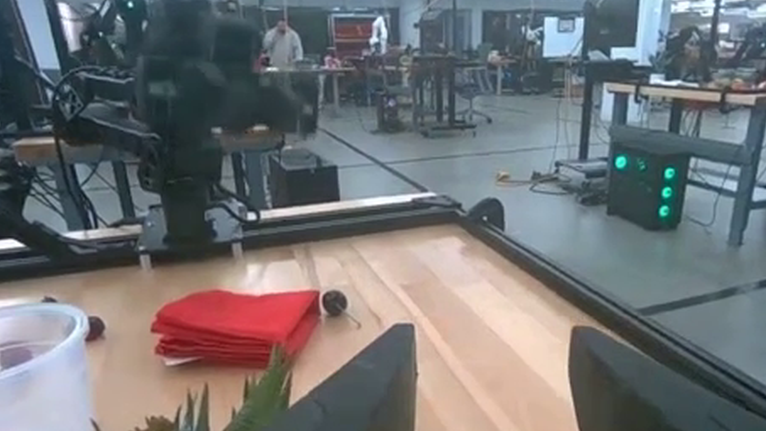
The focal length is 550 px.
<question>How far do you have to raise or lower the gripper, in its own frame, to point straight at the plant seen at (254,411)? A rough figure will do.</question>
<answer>Down: 8cm</answer>
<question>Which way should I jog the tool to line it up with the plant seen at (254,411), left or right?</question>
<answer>Left</answer>
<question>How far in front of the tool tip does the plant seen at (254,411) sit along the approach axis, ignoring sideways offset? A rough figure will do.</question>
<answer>10cm</answer>
